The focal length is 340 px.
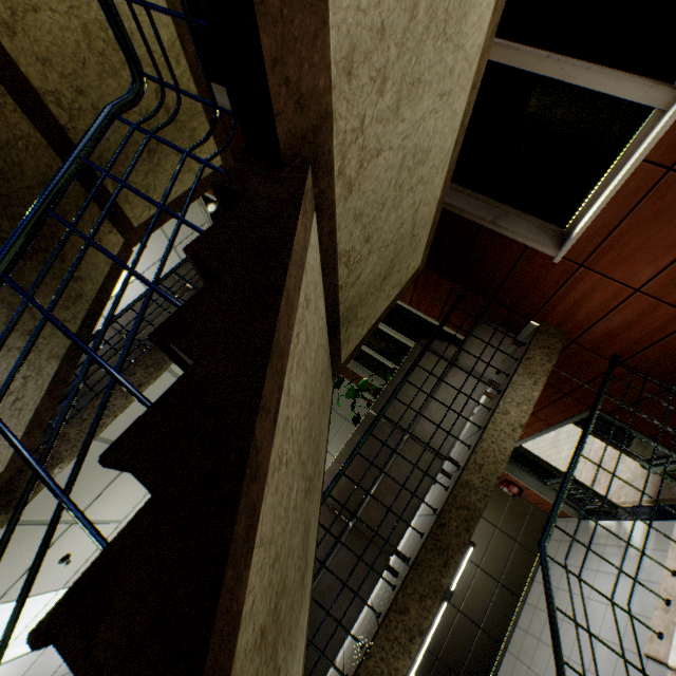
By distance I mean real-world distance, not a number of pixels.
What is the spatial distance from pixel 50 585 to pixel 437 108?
6740 mm

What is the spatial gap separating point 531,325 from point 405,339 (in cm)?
266

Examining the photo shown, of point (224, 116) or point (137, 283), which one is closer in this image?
point (224, 116)

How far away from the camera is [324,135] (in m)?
1.42

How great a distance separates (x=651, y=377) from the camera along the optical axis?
3578 mm

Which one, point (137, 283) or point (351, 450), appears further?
point (137, 283)

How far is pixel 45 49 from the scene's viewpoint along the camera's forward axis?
10.1 ft

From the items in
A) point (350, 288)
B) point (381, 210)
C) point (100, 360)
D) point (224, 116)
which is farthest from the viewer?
point (224, 116)

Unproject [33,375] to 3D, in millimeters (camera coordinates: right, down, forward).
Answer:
(-3076, 379, 3412)

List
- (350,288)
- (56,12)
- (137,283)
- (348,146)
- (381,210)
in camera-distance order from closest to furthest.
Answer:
(348,146)
(381,210)
(350,288)
(56,12)
(137,283)

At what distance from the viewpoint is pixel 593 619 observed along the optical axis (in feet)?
18.5

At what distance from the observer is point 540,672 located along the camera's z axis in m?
6.00

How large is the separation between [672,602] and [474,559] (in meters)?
6.18

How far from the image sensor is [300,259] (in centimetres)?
129

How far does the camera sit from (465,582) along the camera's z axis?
25.5ft

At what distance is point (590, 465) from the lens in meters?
8.28

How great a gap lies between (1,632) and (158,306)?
14.1 ft

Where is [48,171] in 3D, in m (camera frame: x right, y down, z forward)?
(-2.93, -1.68, 3.41)

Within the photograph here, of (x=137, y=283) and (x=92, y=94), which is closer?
(x=92, y=94)

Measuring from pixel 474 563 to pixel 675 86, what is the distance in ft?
29.7

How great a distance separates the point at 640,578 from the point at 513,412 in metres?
4.54

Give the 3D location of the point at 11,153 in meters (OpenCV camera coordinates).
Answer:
(-2.95, -1.66, 3.05)

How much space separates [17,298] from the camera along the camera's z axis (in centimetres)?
320
